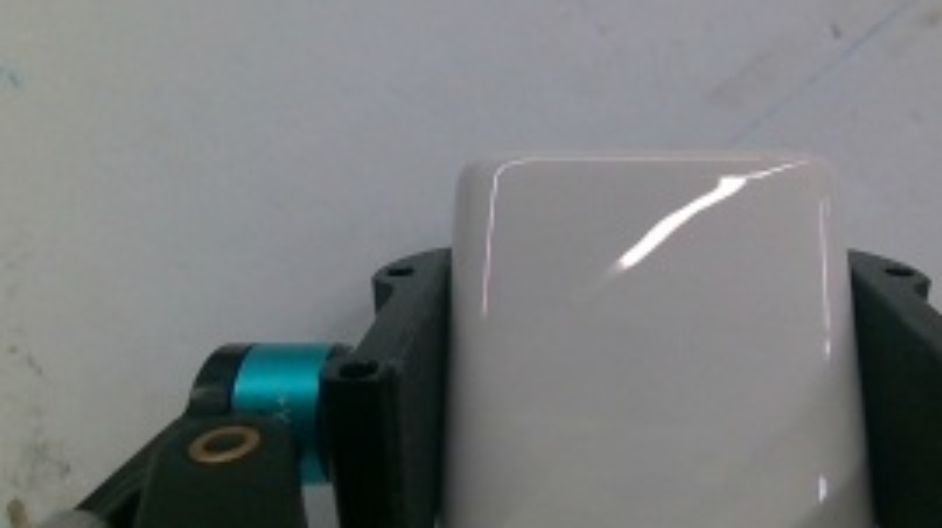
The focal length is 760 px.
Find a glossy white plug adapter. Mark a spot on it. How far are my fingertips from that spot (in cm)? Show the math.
Where the fingertips would meet: pixel (639, 351), depth ~ 11.4 cm
Glossy white plug adapter: pixel (660, 459), depth ~ 7.2 cm
Ahead = object depth - fingertip depth = 7.2 - 11.4 = -4.2 cm
Right of the fingertips ~ -0.2 cm
Down from the fingertips ~ 0.8 cm
Total distance = sqrt(ahead**2 + right**2 + down**2) = sqrt((-4.2)**2 + (-0.2)**2 + 0.8**2) = 4.3 cm
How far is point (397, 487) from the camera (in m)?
0.066
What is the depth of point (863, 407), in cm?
7.6
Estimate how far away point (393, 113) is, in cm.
13.0
